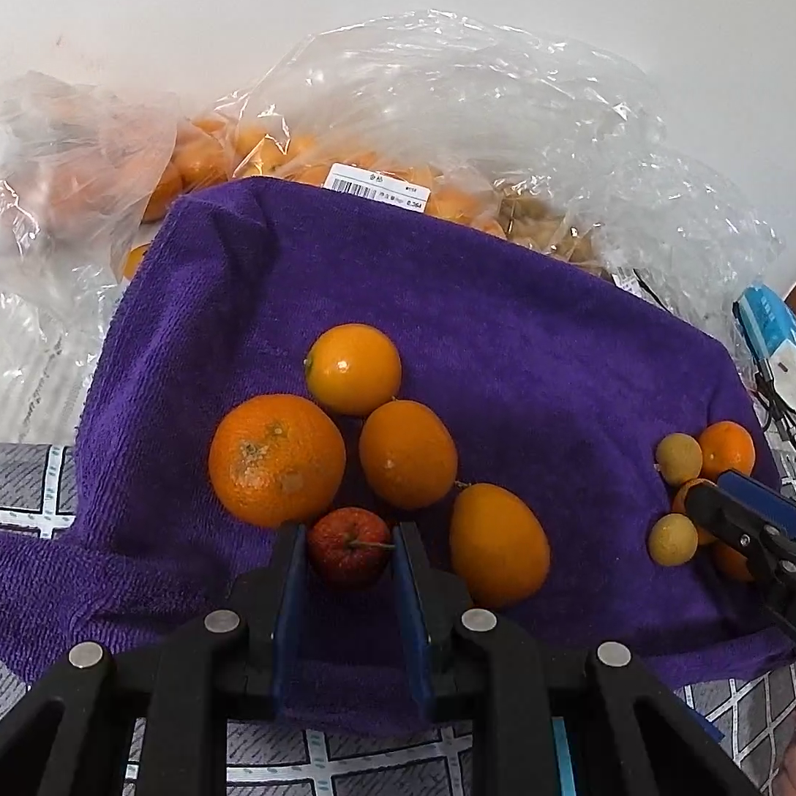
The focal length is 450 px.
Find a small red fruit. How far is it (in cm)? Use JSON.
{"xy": [348, 545], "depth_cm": 11.2}
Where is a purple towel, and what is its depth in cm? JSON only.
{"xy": [556, 380], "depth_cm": 21.2}
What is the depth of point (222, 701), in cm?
6.3
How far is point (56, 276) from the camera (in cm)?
14.7
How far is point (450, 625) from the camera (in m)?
0.077
